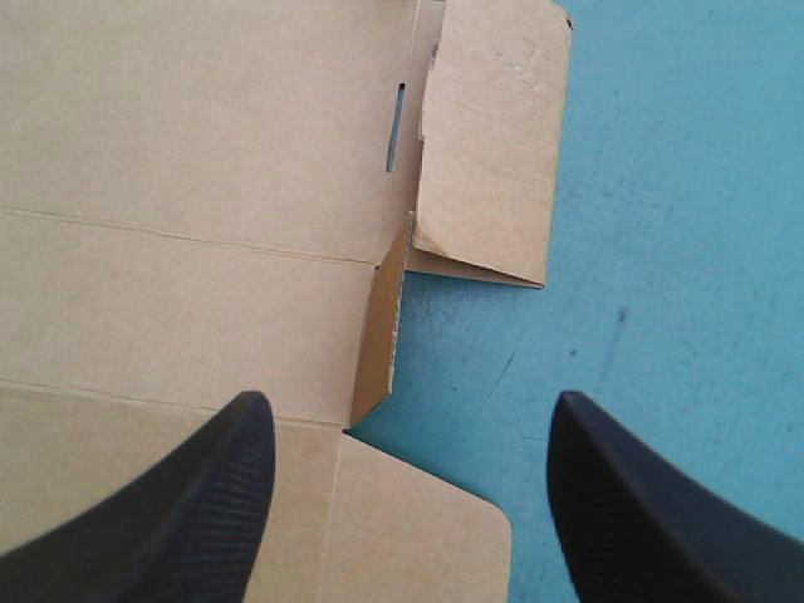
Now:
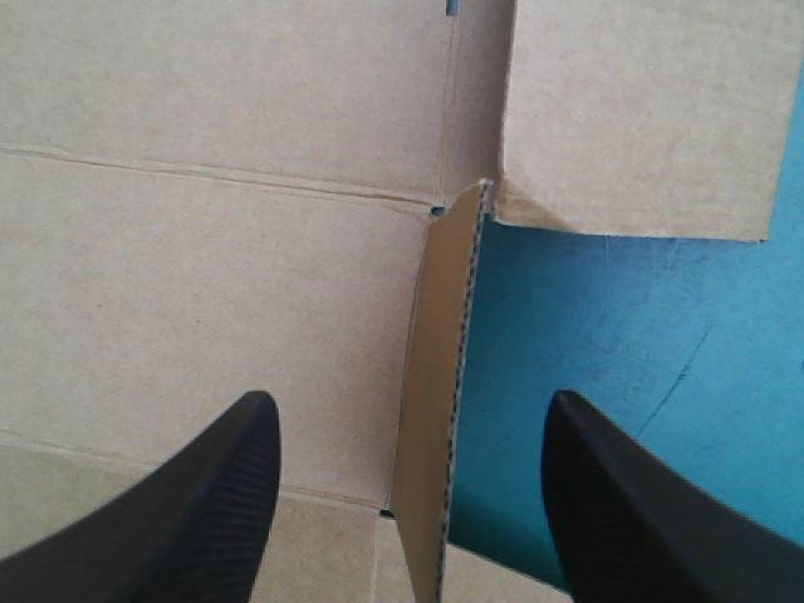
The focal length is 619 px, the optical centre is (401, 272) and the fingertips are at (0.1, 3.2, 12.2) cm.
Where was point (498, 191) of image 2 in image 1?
[414, 230]
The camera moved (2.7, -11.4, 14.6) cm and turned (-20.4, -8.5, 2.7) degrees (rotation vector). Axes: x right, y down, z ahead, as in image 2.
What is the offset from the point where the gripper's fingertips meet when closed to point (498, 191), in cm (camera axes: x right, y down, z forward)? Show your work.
Same point in image 1: (414, 230)
Lens distortion: small
Corrected for the turn = (414, 230) rotated by (20.4, 8.5, -2.7) degrees = (506, -13)
Parallax in y = -13 - 191 = -204 px
Pixels from centre = -13 - 272 = -285 px
Depth = (focal length * move down - pixels from centre * move ahead) / parallax = (619 * (-11.4) - (-285) * 14.6) / (-204) = (-7056.6 - (-4161)) / (-204) = -2895.6 / (-204) = 14.2 cm
Right of the camera = (x - centre x) * depth / focal length = (498 - 401) * 14.2 / 619 = 2.2 cm
Down from the camera = (y - centre y) * depth / focal length = (191 - 272) * 14.2 / 619 = -1.9 cm
From the fingertips = (right, down, depth) - fingertips = (2.2, -1.9, 14.2) - (0.1, 3.2, 12.2) = (2.1, -5.1, 2.0) cm
Between the fingers? no
